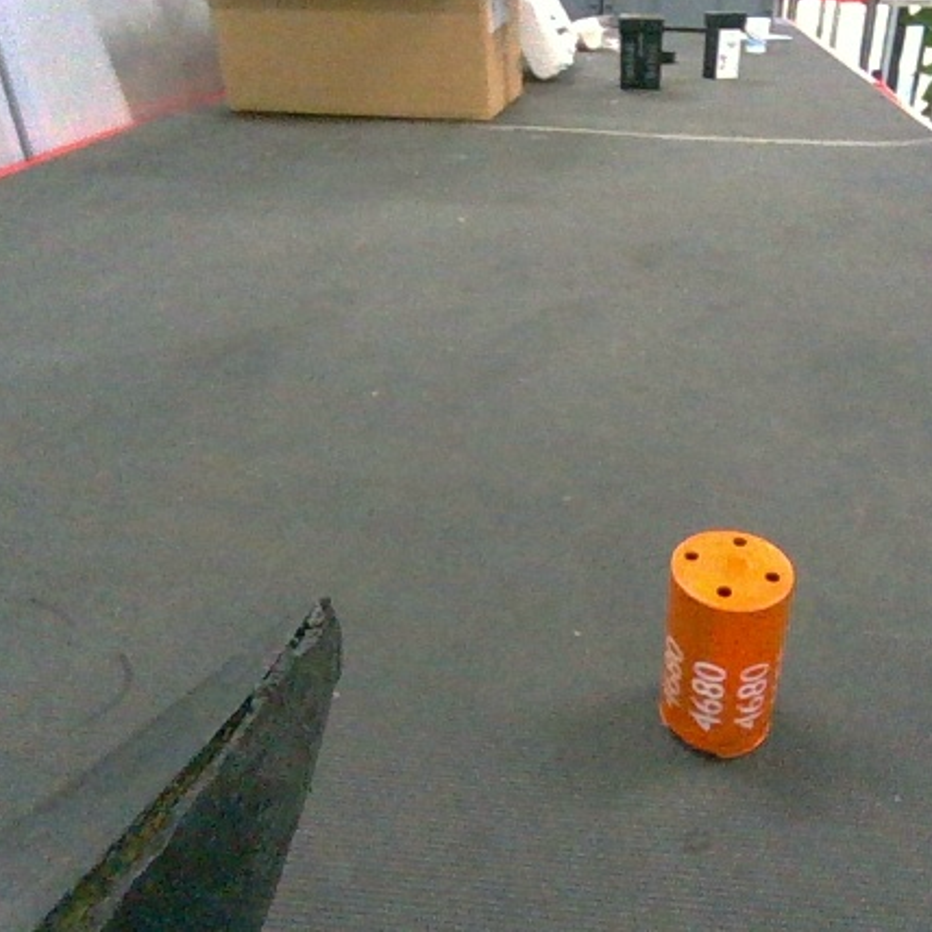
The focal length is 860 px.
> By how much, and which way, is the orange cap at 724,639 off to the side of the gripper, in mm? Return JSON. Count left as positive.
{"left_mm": -36}
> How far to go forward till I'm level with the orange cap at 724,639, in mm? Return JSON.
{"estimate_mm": 152}
